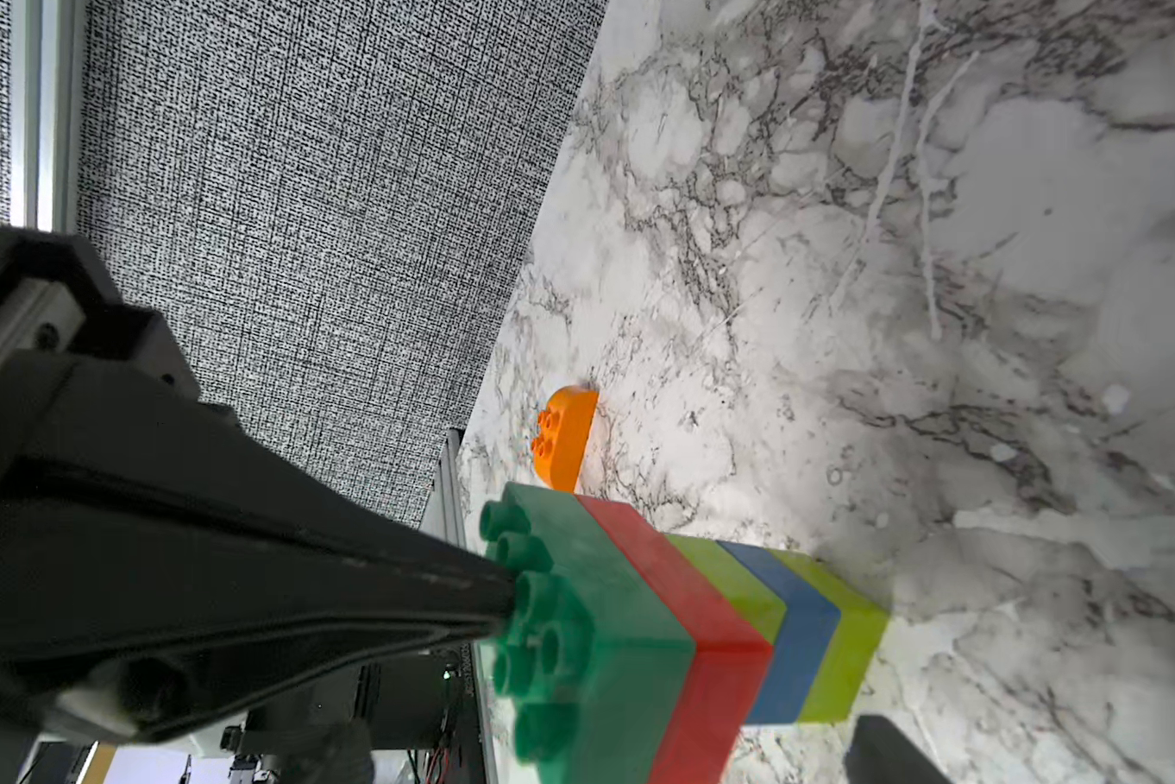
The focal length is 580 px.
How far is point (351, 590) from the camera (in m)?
0.102
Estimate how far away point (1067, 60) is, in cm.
14.3
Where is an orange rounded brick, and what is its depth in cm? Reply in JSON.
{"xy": [562, 434], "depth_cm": 34.8}
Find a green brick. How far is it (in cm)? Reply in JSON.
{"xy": [603, 648], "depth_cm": 9.8}
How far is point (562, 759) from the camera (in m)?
0.105
